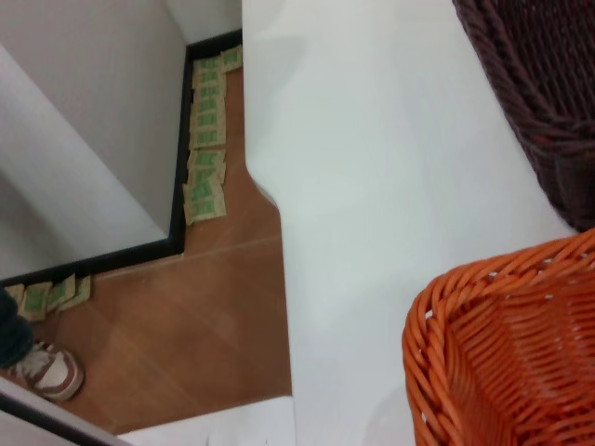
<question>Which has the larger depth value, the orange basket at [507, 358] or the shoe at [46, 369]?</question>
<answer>shoe</answer>
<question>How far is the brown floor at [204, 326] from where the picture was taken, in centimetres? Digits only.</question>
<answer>121.5</answer>
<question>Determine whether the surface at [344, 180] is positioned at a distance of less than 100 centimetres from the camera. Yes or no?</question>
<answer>yes</answer>
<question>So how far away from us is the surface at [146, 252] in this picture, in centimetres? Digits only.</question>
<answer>136.4</answer>
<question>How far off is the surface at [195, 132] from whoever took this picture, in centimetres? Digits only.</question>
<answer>161.5</answer>
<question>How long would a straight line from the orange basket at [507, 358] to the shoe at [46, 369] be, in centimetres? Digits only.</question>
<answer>109.6</answer>
